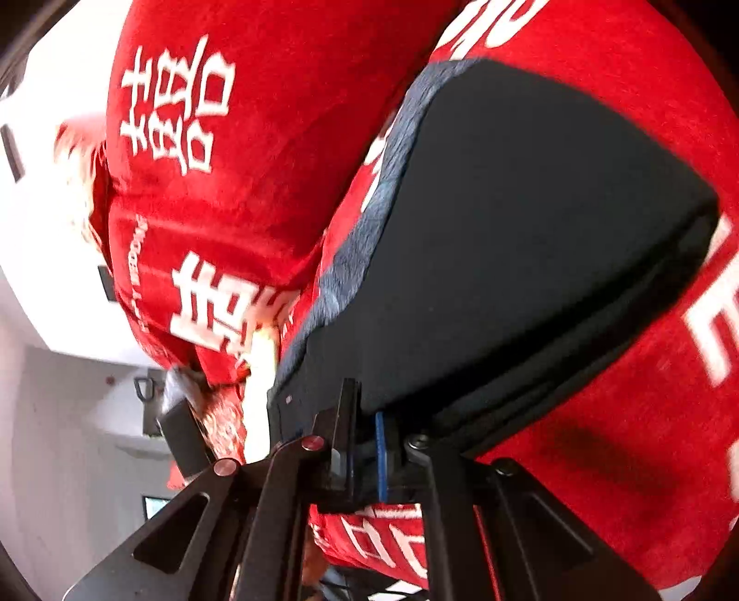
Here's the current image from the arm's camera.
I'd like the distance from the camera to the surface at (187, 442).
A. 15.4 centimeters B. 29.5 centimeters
A.

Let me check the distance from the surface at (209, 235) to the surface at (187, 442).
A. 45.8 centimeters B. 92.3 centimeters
A.

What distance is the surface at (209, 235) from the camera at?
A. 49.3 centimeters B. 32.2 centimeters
A.

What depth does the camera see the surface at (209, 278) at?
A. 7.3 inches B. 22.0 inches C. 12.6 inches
B.

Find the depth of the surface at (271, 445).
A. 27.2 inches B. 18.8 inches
B.

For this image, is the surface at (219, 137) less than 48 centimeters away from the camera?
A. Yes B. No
A.

